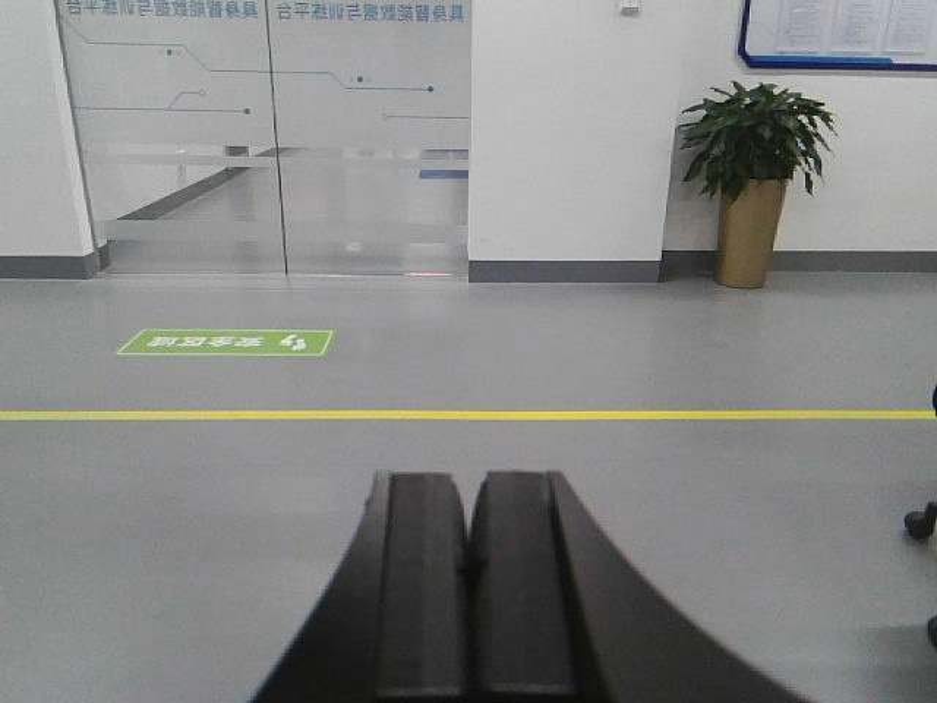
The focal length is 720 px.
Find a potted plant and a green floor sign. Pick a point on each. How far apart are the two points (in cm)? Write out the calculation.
Potted plant: at (753, 177), depth ~ 329.9 cm
Green floor sign: at (227, 340), depth ~ 273.9 cm
Gap across the image ~ 231.5 cm
Depth gap = 329.9 - 273.9 = 56.0 cm
Distance = sqrt(gap across the image**2 + depth gap**2) = sqrt(231.5**2 + 56.0**2) = 238.2 cm
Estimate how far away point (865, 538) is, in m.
1.651
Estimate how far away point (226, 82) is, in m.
3.248
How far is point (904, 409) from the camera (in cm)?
226.6
